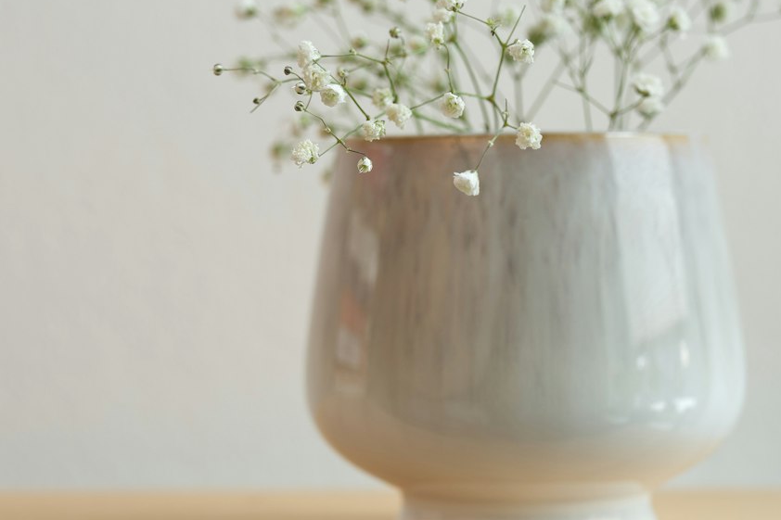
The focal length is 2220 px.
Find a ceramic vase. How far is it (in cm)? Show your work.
Pixel: (525, 333)
Edge pixels: (313, 408), (729, 267)
Size in the image = √((729 − 313)² + (408 − 267)²) = 439 px
Actual size ≈ 11.5 cm
Distance from the camera = focal length × actual size / size in the image = 2220 × 11.5 / 439 = 58.2 cm
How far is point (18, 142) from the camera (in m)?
0.793
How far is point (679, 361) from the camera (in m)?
0.585
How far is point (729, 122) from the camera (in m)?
0.766
